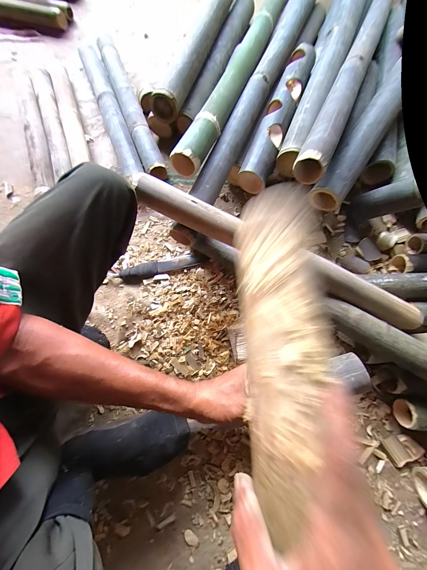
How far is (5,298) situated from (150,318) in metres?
0.336

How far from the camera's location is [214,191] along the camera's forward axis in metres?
0.522

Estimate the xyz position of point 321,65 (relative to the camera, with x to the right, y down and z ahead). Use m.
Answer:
(0.292, -0.592, 0.591)

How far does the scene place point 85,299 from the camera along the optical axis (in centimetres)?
38.7

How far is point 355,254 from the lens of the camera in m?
0.601

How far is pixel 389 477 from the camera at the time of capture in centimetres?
47.0

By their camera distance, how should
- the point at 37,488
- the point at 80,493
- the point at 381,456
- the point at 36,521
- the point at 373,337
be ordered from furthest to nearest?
the point at 381,456
the point at 373,337
the point at 80,493
the point at 37,488
the point at 36,521

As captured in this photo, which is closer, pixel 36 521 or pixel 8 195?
pixel 36 521

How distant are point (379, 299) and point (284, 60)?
74.4cm

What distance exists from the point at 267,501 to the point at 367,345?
0.403 metres

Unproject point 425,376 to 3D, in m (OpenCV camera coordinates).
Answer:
(0.405, 0.176, 0.419)

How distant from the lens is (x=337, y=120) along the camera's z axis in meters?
0.459

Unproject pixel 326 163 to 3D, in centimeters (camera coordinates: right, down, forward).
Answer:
(21.9, -23.5, 42.4)

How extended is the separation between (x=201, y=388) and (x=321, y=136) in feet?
1.693

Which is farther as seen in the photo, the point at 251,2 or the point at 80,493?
the point at 251,2

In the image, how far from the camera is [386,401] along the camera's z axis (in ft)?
1.666

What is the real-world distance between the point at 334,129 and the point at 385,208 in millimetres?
258

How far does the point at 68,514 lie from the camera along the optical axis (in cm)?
25.6

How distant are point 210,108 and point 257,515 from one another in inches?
27.54

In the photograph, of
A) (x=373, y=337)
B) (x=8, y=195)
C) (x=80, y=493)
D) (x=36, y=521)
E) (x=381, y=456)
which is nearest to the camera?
(x=36, y=521)

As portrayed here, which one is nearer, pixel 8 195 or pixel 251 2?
pixel 8 195

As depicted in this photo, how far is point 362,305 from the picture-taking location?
18.35 inches

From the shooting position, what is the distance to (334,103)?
0.478 m
